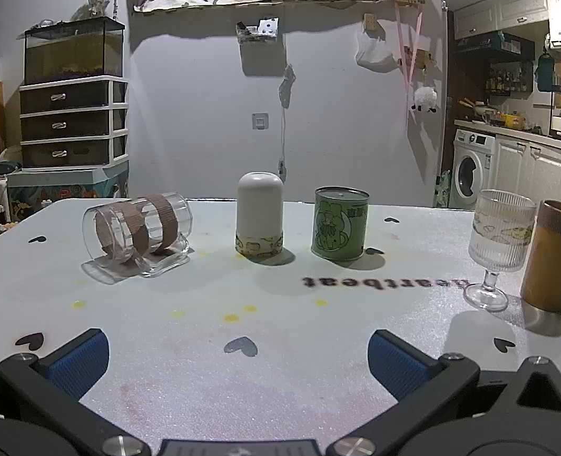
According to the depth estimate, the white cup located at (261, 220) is 19.8 inches from the camera.
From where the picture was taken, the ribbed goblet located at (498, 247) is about 14.6 inches away.
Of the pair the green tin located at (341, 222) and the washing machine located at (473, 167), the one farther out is the washing machine.
